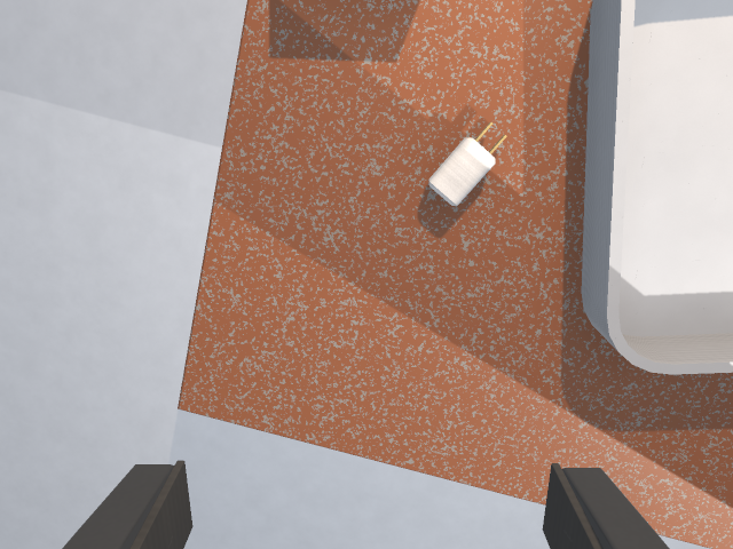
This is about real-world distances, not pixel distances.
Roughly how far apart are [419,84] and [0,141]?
1.338 metres

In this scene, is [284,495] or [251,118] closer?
[251,118]

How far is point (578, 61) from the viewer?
1.157 ft

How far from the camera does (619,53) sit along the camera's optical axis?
11.93 inches

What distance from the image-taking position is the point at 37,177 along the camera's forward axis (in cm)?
131.8

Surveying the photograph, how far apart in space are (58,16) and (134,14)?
0.179 m

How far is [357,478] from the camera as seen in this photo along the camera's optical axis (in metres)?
1.482

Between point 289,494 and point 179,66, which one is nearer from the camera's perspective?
point 179,66

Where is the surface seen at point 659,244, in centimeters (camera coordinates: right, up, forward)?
(20.9, 2.2, 37.8)

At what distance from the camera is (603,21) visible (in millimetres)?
324

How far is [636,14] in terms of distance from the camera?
34.0 centimetres

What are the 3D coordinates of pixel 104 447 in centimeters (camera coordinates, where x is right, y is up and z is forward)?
(-74.8, -49.6, 151.3)

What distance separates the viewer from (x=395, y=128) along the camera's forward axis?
37.2cm

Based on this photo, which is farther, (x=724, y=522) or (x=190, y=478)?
(x=190, y=478)

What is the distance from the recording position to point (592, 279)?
14.46 inches

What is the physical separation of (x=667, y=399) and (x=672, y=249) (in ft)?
0.396

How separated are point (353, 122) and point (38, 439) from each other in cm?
159.1
